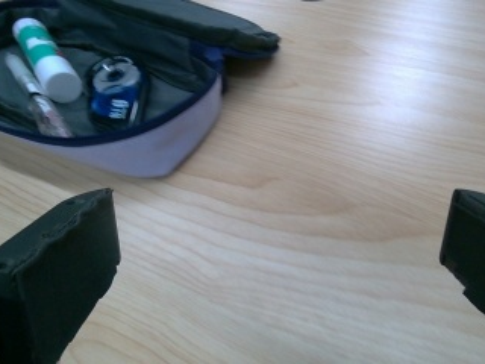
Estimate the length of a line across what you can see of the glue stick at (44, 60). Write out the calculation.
True size ≈ 2.1 cm
Opposite edges: (34, 68), (57, 52)
Apparent size = √((57 − 34)² + (68 − 52)²) = 28 px
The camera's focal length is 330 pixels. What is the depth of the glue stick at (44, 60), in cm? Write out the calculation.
Depth = focal length × true size ÷ apparent size = 330 × 2.1 ÷ 28 = 24.8 cm
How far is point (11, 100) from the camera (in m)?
0.244
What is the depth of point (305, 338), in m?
0.157
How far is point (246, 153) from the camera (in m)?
0.225
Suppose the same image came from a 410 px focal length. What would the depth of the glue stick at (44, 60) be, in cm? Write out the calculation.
Depth = focal length × true size ÷ apparent size = 410 × 2.1 ÷ 28 = 30.8 cm
